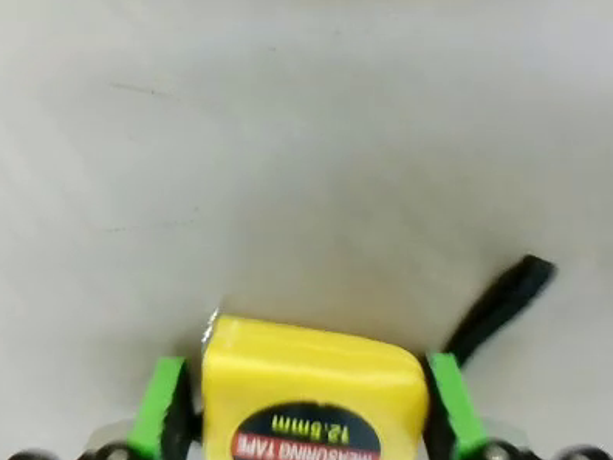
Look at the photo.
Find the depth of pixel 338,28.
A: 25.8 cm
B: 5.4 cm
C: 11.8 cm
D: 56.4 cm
C
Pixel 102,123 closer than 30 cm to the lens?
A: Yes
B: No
A
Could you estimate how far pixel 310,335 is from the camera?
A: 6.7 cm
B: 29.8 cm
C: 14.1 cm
C
